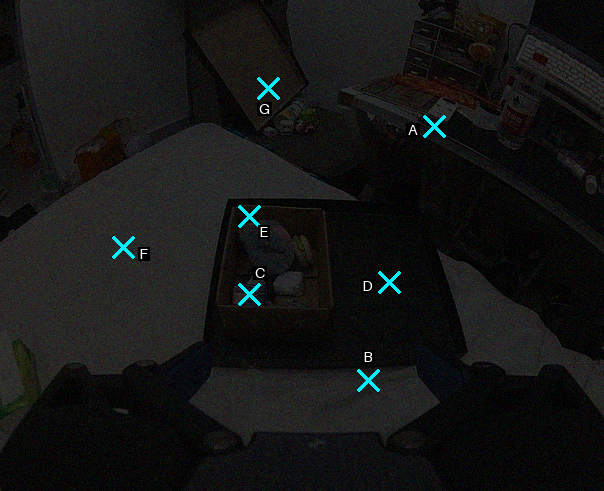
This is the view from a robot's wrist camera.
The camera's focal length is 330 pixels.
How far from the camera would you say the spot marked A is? Around 54.7 cm.
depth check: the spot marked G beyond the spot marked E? yes
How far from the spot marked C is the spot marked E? It's about 14.0 cm.
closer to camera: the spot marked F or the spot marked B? The spot marked B sits closer.
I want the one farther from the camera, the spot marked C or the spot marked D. The spot marked D is the farther one.
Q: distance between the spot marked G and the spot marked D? About 78.2 cm apart.
